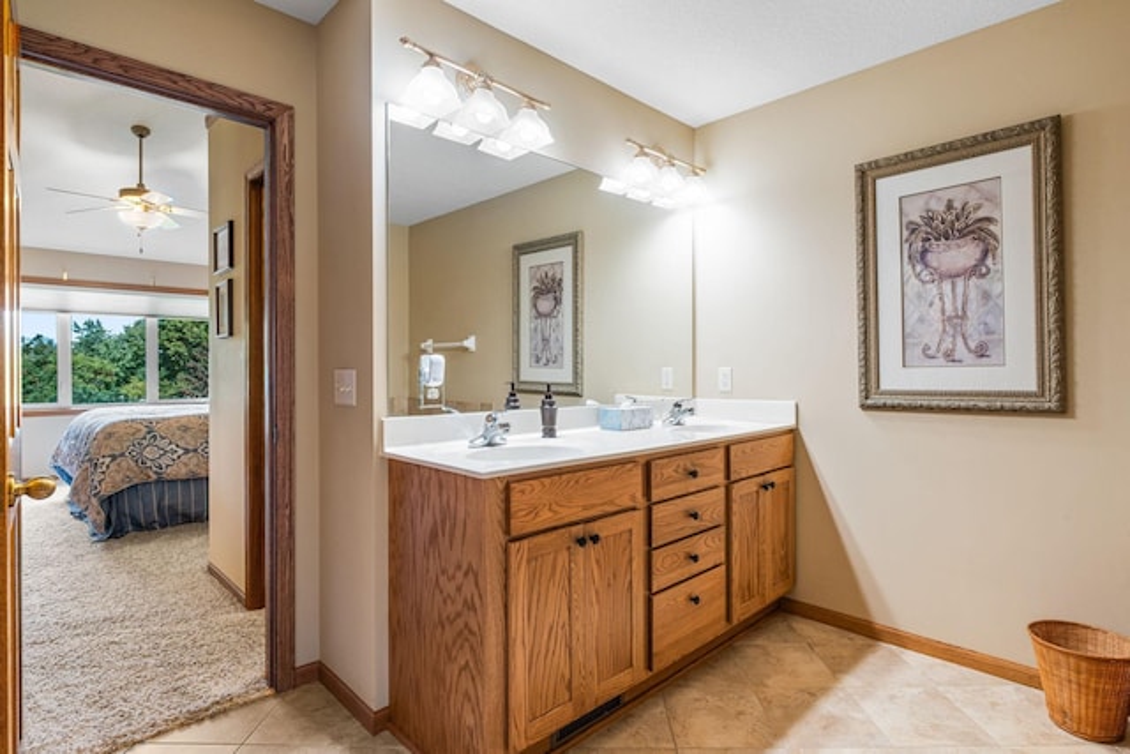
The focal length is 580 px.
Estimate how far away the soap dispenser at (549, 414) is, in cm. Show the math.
Edges: (549, 383), (549, 438)
Actual span ≈ 21.4 cm
Span in the image = 438 - 383 = 55 px
Depth = focal length * actual span / span in the image = 580 * 21.4 / 55 = 225.7 cm
